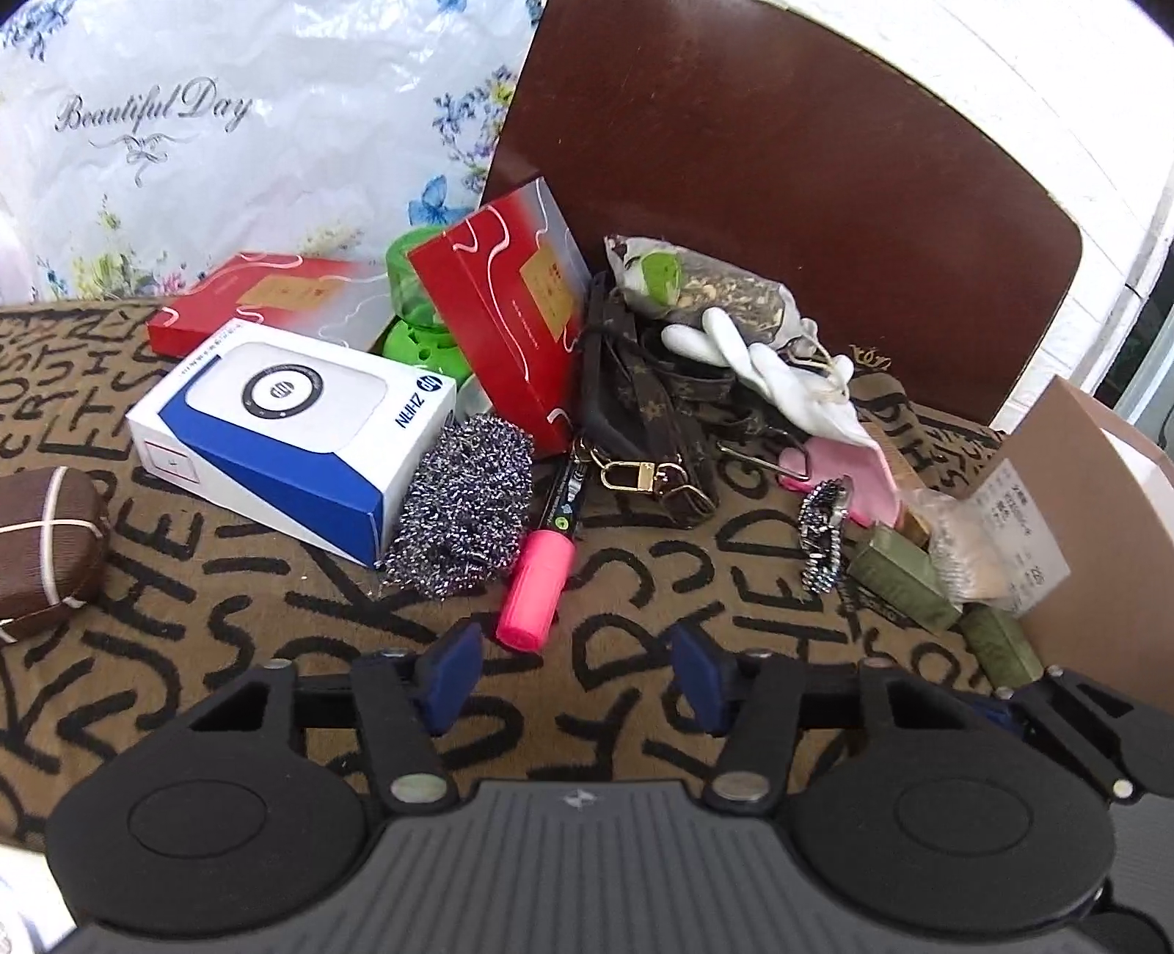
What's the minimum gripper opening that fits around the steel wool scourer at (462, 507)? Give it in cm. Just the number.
4.2

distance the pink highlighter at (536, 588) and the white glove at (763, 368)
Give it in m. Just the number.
0.170

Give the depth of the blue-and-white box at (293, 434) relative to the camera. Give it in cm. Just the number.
17.0

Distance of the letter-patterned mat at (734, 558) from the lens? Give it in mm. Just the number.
231

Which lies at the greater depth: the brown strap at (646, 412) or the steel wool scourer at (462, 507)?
brown strap

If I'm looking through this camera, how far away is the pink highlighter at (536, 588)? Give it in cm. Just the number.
18.1

